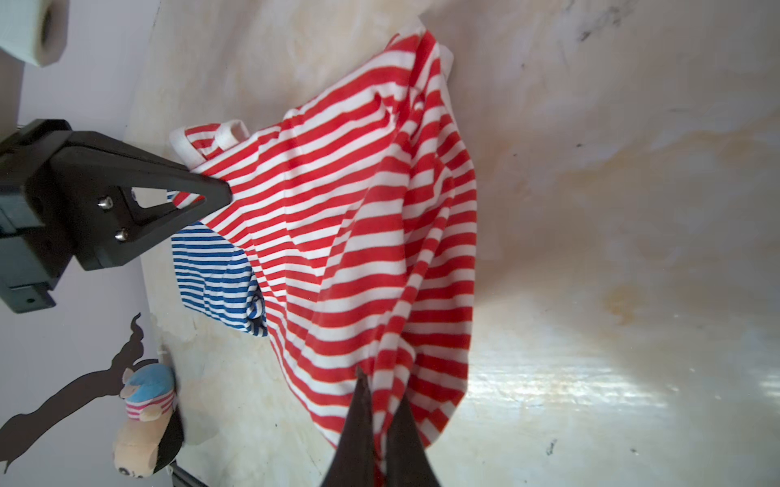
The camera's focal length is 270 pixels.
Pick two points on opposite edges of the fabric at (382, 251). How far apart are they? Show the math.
Actual size ≈ 17.1 cm
Endpoints: (305, 104), (460, 399)
Apparent size = √((460 − 305)² + (399 − 104)²) = 333 px
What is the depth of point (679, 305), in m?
0.10
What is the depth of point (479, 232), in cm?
14.2
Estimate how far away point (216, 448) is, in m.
0.42
